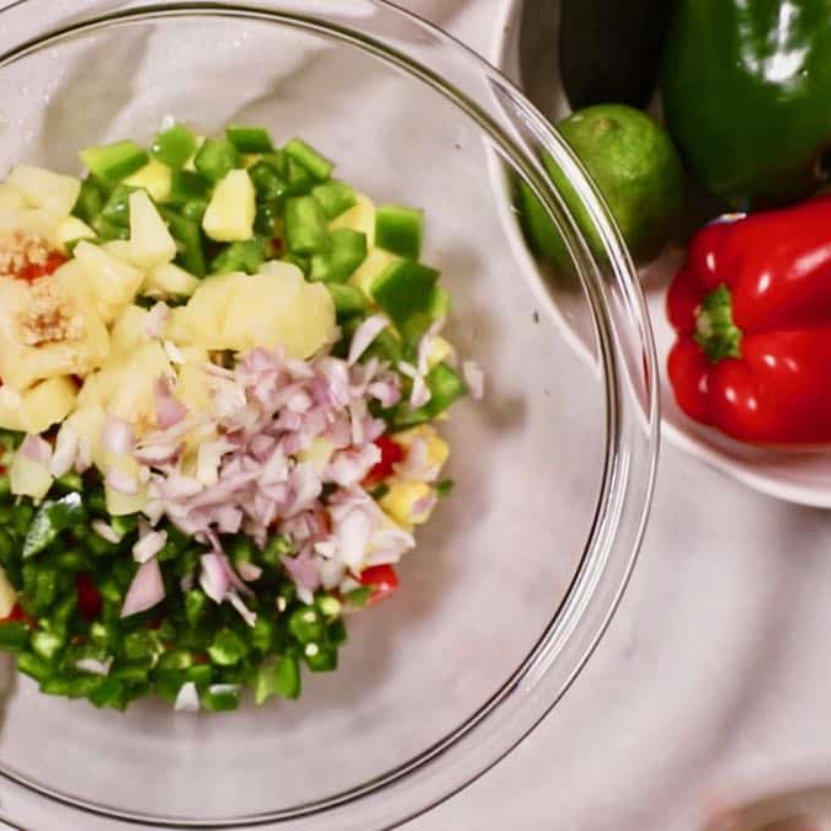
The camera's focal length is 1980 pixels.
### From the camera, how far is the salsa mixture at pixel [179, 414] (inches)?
21.9

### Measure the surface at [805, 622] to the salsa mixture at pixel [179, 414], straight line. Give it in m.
0.215

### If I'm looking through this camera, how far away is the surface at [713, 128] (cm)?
57.6

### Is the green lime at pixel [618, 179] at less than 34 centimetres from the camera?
no

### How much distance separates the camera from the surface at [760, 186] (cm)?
58.5

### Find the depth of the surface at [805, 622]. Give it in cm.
62.1

